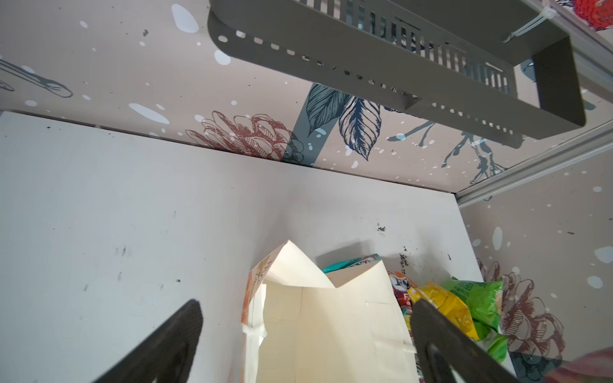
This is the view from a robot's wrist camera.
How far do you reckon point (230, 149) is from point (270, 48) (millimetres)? About 367 mm apart.
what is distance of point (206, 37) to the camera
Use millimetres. Looks like 312 mm.
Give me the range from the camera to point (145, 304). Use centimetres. 34.1 cm from the camera.
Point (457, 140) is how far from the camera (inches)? 21.0 in, roughly.
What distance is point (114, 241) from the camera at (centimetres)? Point (114, 241) sits about 35.8 cm away.
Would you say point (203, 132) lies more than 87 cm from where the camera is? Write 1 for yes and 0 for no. 0
